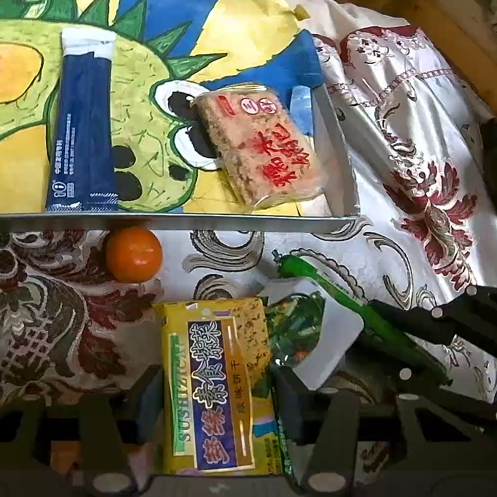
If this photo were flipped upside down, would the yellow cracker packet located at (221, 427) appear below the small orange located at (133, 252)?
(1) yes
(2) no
2

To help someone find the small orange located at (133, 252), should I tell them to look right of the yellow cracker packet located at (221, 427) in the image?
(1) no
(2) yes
1

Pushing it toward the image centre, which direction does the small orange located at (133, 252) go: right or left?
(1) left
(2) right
2

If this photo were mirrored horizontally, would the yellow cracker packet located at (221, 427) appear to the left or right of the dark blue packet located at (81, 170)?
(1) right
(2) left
2

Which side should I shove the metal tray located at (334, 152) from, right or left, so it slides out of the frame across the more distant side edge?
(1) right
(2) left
1

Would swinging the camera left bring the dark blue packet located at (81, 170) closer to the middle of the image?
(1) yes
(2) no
1

